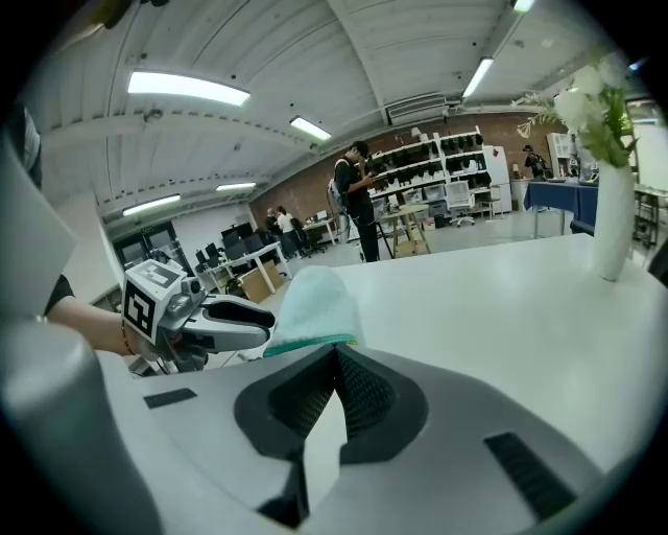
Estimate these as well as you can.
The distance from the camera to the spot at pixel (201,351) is 6.0 in.
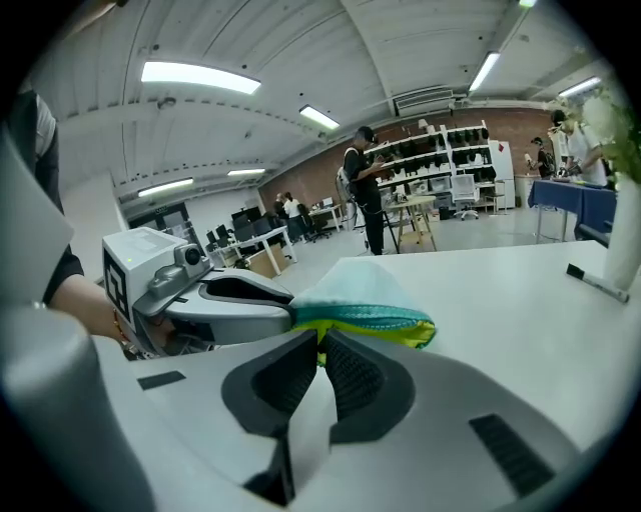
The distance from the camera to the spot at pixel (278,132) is 113.9 in.
